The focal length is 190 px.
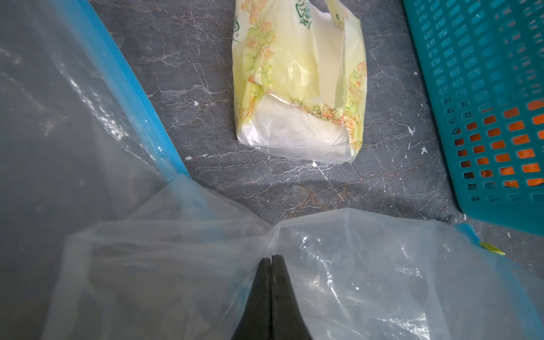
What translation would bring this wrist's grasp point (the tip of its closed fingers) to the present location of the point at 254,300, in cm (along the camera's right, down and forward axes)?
(-0.6, -0.4, -2.7)

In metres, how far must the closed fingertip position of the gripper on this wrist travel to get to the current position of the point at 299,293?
0.044

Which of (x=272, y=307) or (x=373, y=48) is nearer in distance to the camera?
(x=272, y=307)

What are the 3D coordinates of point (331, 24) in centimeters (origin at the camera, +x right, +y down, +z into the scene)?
(3.9, -8.6, 12.5)

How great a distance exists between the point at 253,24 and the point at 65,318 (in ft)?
0.535

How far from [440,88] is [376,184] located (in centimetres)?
13.2

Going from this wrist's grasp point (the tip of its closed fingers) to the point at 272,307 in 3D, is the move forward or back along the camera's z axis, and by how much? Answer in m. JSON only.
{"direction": "back", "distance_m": 0.029}

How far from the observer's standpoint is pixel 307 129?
4.35 inches

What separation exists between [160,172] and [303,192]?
92 mm

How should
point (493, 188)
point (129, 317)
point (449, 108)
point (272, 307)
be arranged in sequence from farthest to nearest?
point (449, 108)
point (493, 188)
point (129, 317)
point (272, 307)

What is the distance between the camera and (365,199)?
0.156 m

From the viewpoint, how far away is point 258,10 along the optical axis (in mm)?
109

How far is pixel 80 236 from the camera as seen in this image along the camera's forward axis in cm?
9.1

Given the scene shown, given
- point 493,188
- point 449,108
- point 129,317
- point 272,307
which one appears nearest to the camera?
point 272,307

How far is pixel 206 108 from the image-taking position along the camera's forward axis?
124mm

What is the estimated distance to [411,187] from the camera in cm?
17.9

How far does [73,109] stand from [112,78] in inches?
0.96

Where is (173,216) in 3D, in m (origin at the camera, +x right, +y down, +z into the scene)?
(-0.054, 0.028, 0.105)

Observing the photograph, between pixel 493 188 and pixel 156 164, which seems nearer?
pixel 156 164

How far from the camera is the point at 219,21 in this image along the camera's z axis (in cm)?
14.1

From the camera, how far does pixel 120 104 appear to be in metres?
0.106

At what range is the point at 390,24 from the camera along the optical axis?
0.732ft

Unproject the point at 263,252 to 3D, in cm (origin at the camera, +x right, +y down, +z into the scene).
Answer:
(-0.5, 5.2, 11.8)

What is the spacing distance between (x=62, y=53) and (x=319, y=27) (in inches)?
5.74

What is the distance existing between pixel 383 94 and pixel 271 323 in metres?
0.206

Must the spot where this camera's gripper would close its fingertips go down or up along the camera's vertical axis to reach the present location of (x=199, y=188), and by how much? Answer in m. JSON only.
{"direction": "up", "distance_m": 0.037}

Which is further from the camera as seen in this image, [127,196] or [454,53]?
[454,53]
